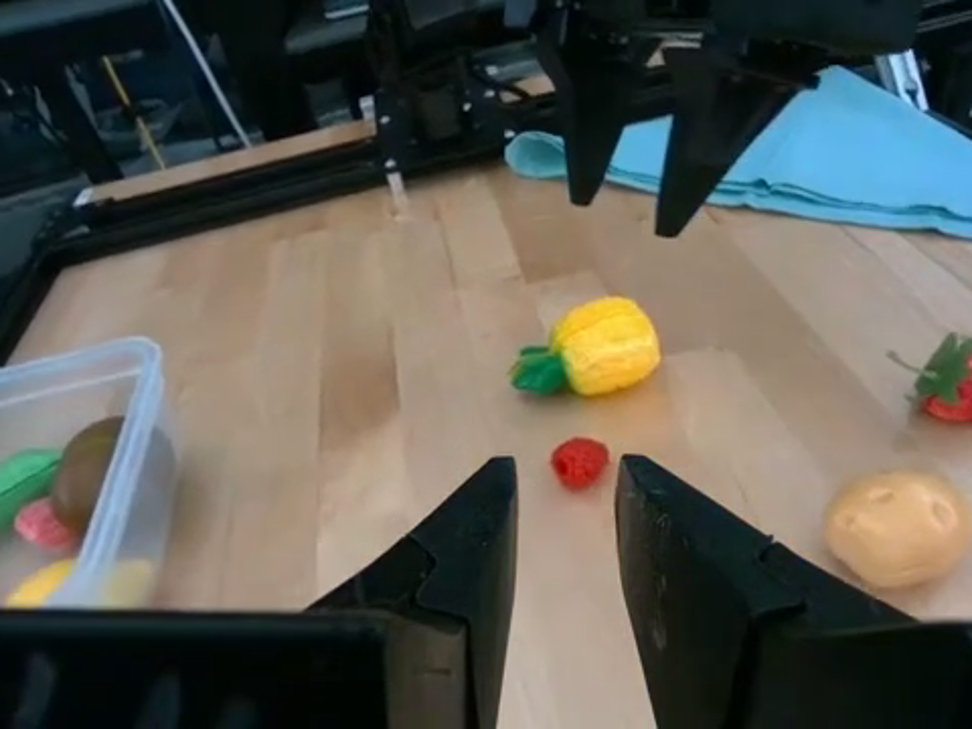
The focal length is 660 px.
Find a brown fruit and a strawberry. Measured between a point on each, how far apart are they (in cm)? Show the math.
Brown fruit: at (88, 454), depth ≈ 31.1 cm
Strawberry: at (960, 395), depth ≈ 28.6 cm
Offset across the image ≈ 40.1 cm
Depth offset = 31.1 - 28.6 = 2.5 cm
Straight-line distance = √(offset across the image² + depth offset²) = √(40.1² + 2.5²) = 40.2 cm
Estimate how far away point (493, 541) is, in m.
0.074
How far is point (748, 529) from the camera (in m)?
0.078
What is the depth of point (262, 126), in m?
0.857
